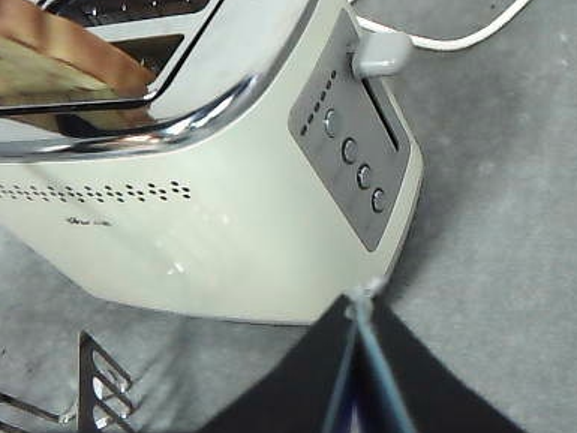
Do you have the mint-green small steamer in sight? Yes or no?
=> no
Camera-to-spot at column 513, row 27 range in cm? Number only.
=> 50.1
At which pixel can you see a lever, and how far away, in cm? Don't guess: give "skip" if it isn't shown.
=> column 384, row 53, 32.7 cm
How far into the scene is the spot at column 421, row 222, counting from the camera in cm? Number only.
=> 42.9
